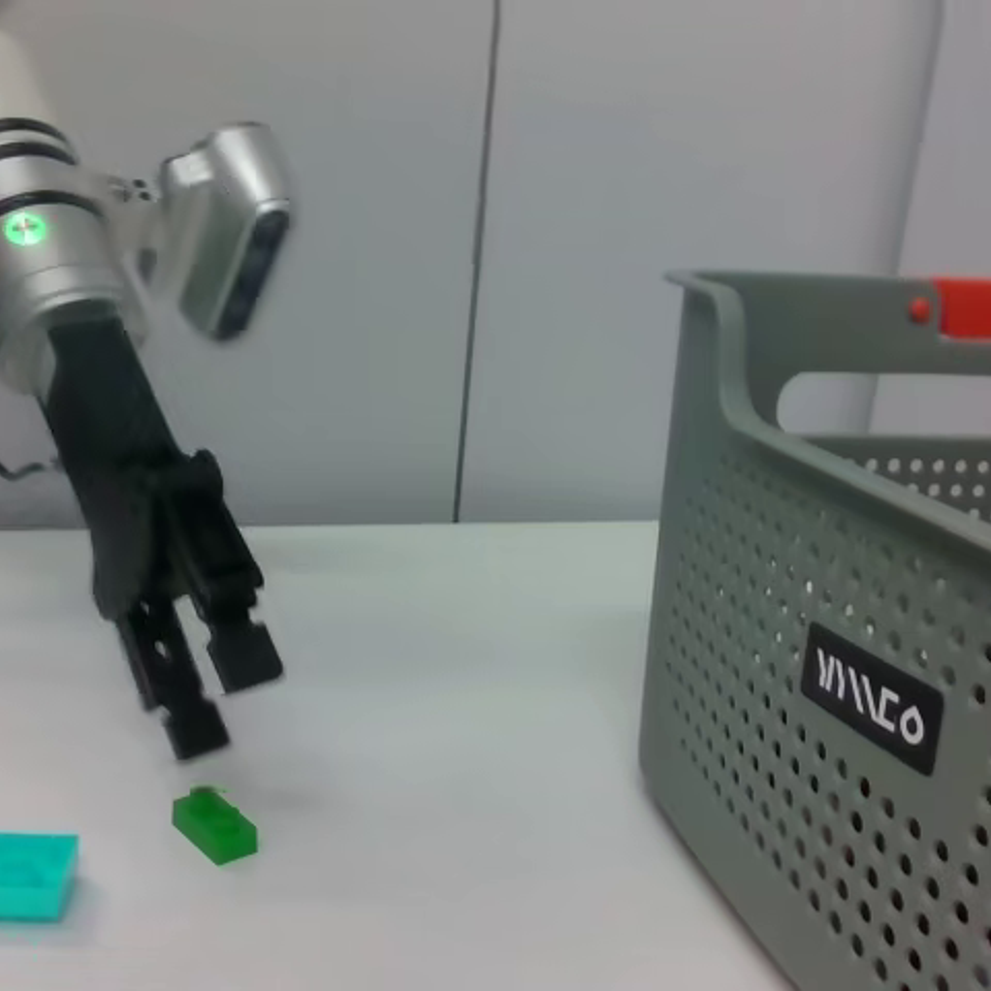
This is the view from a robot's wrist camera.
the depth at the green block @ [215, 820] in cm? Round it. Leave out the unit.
43
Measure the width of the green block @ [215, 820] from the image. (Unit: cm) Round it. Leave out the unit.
2
